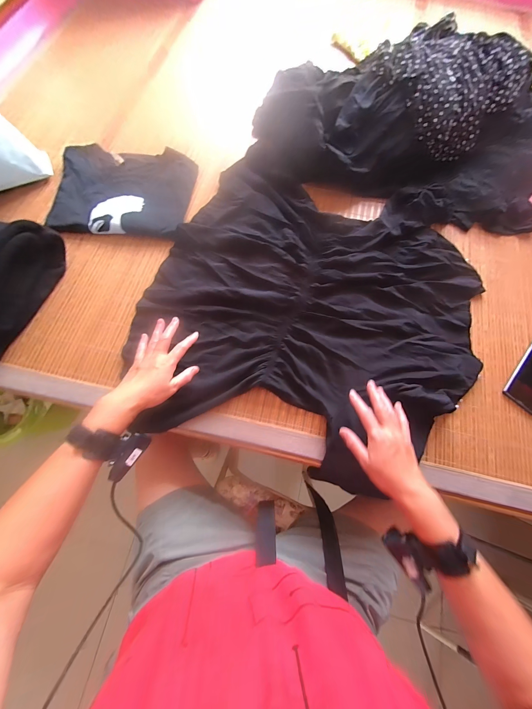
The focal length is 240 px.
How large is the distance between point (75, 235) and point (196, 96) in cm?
61.8

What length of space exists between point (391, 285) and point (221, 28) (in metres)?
1.160

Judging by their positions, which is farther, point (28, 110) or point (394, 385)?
point (28, 110)

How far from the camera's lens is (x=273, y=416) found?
45.4cm

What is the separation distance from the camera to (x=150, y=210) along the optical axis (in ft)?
1.839

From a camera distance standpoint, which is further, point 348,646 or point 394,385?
point 394,385

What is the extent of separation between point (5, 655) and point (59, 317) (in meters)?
0.484

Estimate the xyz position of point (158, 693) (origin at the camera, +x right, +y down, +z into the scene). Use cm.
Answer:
(-7.4, 23.3, 16.3)

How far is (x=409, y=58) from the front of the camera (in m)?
0.561

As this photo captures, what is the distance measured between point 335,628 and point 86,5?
1668 millimetres

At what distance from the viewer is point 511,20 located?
95.5 cm

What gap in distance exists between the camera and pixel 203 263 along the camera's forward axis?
52.8cm

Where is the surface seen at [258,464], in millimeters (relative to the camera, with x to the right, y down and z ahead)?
(-33, 474, 1024)

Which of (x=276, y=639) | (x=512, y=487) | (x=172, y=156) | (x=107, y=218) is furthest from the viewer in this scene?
(x=172, y=156)

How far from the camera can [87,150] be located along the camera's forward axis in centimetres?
60.6

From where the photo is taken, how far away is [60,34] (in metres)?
0.761

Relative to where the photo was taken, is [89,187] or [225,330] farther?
[89,187]

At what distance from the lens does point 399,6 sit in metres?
0.888

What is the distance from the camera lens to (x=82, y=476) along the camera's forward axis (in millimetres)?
295

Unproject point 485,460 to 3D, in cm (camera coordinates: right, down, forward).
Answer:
(40.9, 19.7, 44.4)

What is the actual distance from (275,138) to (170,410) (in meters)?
0.680

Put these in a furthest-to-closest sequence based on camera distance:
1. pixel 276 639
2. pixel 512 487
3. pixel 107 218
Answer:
pixel 107 218
pixel 512 487
pixel 276 639

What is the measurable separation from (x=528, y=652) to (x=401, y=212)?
73.8 cm
